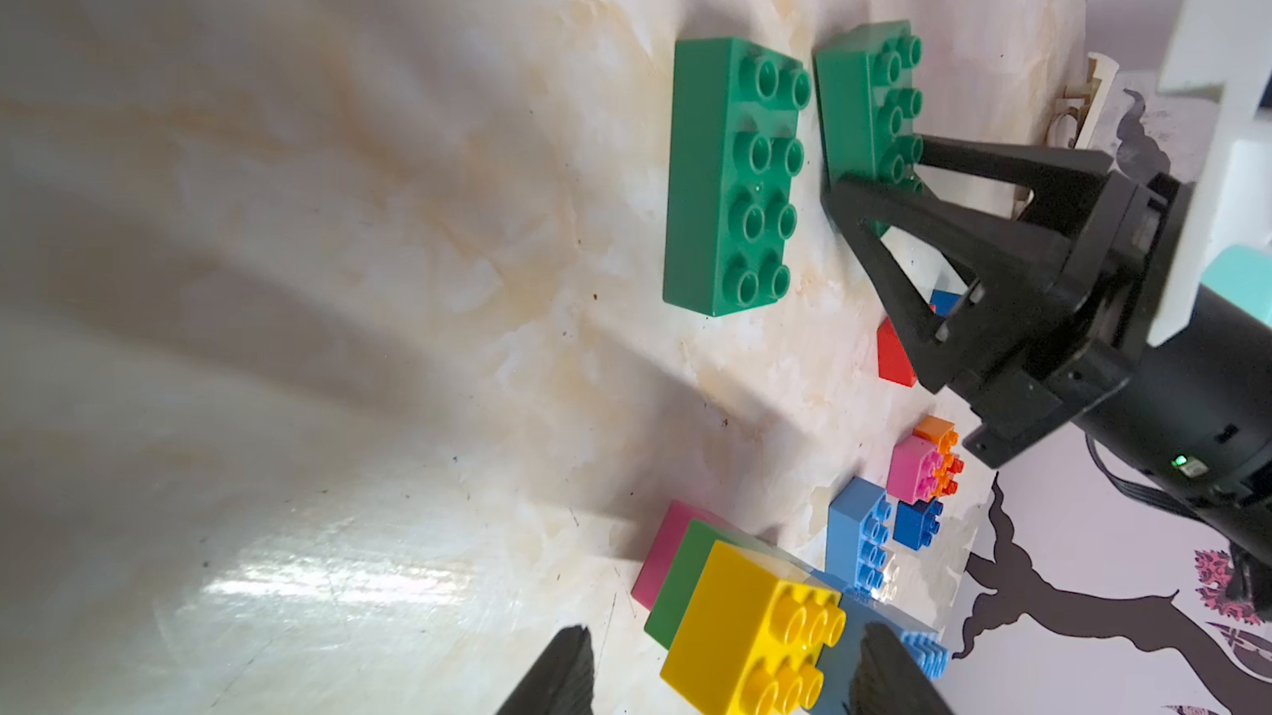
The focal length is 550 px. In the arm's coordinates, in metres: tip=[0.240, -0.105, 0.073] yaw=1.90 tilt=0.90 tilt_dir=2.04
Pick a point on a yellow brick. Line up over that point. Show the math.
Yellow brick: pixel (756, 634)
Where the gripper would land: (519, 519)
Gap right in the image ≈ 0.021 m
Gap up in the image ≈ -0.017 m
Image right, in the arm's axes = (cos(yaw), sin(yaw)) = (cos(1.90), sin(1.90)) = (-0.323, 0.946)
Image up, in the arm's axes = (-sin(yaw), cos(yaw)) = (-0.946, -0.323)
Move = gap right × image right + gap up × image up = 0.021 × (-0.323, 0.946) + (-0.017) × (-0.946, -0.323) = (0.009, 0.025) m
Goal = tip + move = (0.240, -0.105) + (0.009, 0.025) = (0.249, -0.080) m
Length of the move = √(0.009² + 0.025²) = 0.027 m
Already lined up (within 0.02 m)? 0.027 ≥ 0.02, so no
